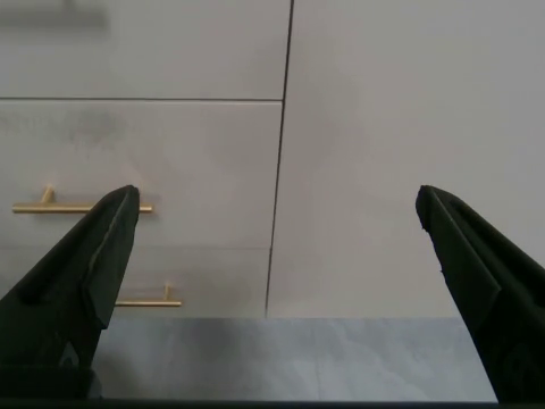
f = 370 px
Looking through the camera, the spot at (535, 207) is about 479 mm away.
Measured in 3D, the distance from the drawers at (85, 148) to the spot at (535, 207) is 536 mm.
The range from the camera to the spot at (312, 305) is 661 mm.
